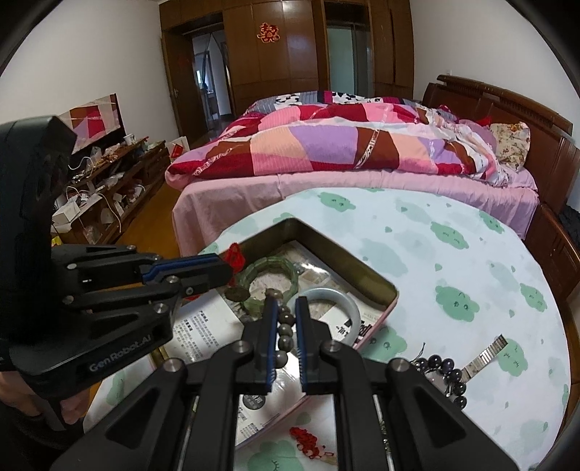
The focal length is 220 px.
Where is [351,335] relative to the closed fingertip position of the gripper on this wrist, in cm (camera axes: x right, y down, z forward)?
(5.8, 4.0, 4.6)

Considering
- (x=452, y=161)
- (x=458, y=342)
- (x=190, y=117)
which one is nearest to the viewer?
(x=458, y=342)

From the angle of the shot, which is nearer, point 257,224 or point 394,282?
point 394,282

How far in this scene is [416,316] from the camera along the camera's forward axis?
0.19 meters

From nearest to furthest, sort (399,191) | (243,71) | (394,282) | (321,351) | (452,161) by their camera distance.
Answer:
1. (321,351)
2. (394,282)
3. (399,191)
4. (452,161)
5. (243,71)

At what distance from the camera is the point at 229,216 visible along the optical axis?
2.656ft

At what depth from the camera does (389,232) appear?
0.29 metres

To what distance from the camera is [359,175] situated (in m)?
0.74

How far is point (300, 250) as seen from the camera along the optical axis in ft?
0.87

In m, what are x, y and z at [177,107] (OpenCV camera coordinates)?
(-1.545, -2.059, 2.517)

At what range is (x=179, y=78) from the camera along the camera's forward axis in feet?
7.70

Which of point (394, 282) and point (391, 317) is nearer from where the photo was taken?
point (391, 317)

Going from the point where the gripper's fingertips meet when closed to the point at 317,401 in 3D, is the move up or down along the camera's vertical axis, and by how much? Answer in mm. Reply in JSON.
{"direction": "down", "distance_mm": 90}

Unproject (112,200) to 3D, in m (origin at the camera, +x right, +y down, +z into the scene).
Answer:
(-1.289, -0.355, 1.285)

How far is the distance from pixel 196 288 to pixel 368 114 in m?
1.13

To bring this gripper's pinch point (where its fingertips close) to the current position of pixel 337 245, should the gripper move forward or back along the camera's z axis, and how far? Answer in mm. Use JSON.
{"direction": "forward", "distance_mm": 87}

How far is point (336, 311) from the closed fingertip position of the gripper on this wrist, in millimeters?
100

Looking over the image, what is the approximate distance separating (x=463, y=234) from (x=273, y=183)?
611 millimetres

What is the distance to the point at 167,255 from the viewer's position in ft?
3.94

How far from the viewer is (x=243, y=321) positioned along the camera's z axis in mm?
205

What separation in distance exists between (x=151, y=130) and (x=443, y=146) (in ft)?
9.42

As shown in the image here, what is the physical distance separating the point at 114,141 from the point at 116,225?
2.812 feet

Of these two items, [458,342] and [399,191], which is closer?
[458,342]

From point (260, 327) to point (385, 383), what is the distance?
57 millimetres

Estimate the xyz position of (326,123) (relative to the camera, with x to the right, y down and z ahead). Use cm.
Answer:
(18.6, -53.0, 83.1)

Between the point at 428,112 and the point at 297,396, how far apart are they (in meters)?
1.65

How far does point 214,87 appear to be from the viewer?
11.552 feet
